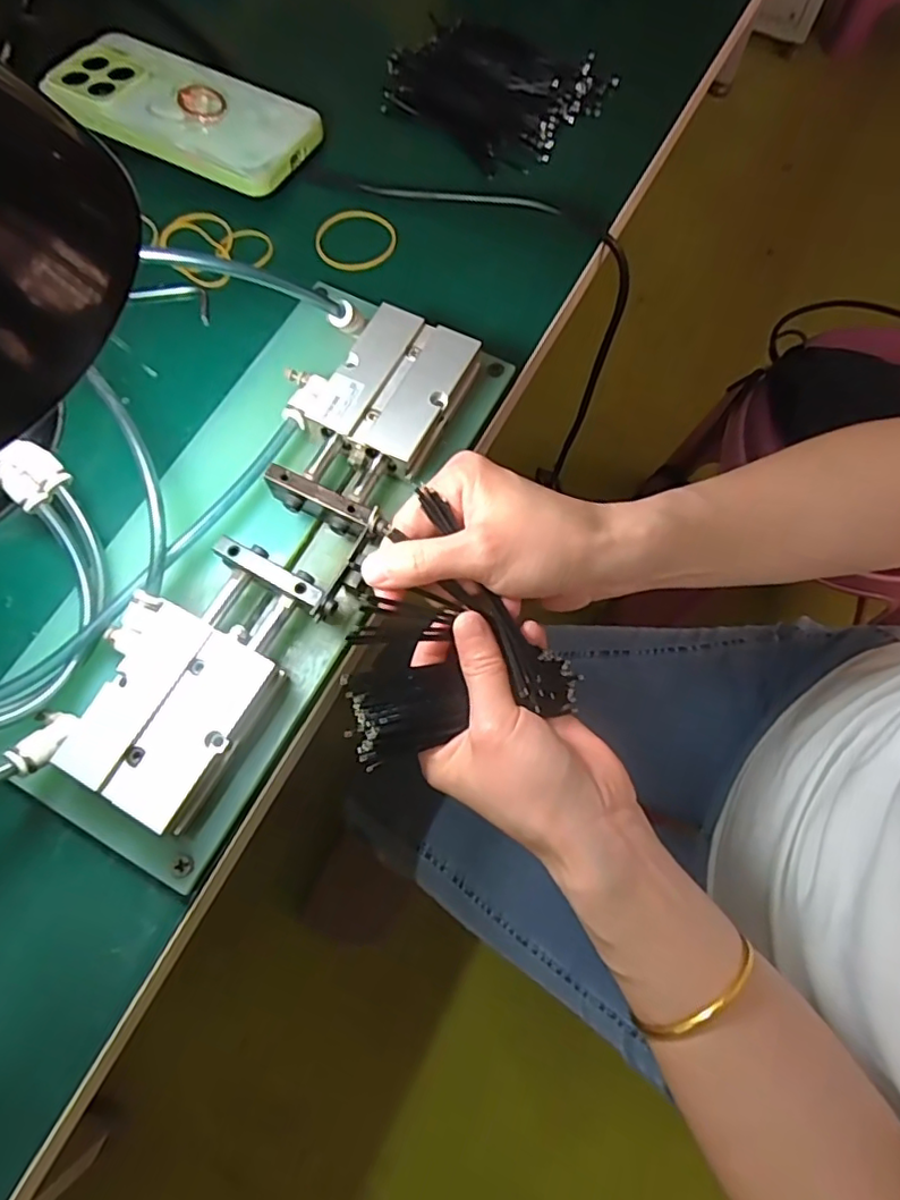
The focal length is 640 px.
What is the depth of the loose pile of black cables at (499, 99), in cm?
39.4
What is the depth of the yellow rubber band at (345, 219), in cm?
37.0
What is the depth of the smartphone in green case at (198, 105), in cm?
37.9
